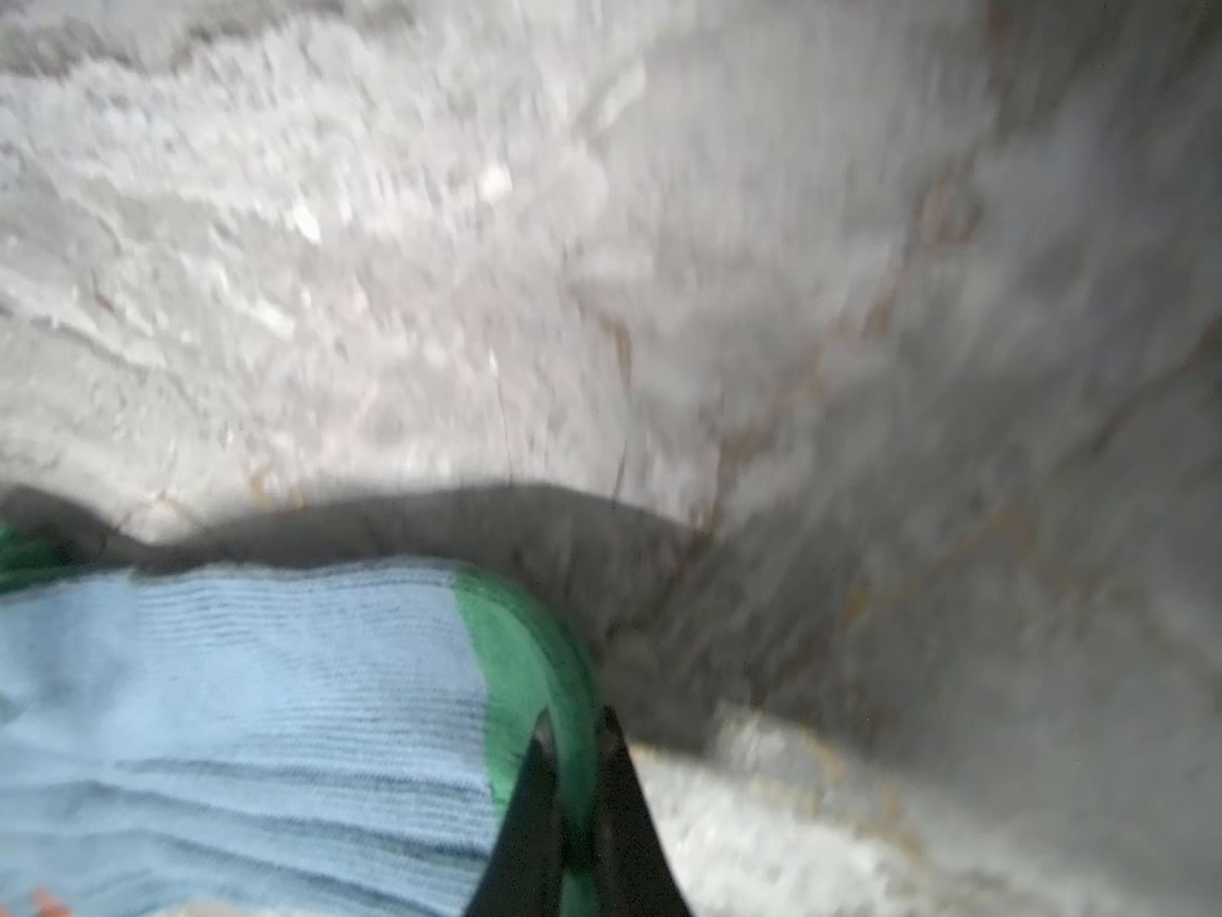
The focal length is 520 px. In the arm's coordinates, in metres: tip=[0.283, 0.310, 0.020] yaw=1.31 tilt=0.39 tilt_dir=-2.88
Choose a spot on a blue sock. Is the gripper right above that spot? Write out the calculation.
Blue sock: at (227, 714)
Going straight down, the gripper lands at: (584, 695)
Gap right in the picture ≈ -0.084 m
Gap up in the picture ≈ -0.011 m
Picture right, in the arm's axes = (cos(yaw), sin(yaw)) = (cos(1.31), sin(1.31)) = (0.258, 0.966)
Picture up, in the arm's axes = (-sin(yaw), cos(yaw)) = (-0.966, 0.258)
Move = gap right × picture right + gap up × picture up = -0.084 × (0.258, 0.966) + (-0.011) × (-0.966, 0.258) = (-0.011, -0.084) m
New position = tip + move = (0.283, 0.310) + (-0.011, -0.084) = (0.272, 0.226) m
Distance to move = √((-0.011)² + (-0.084)²) = 0.085 m
Lined up (within 0.02 m)? 0.085 ≥ 0.02, so no
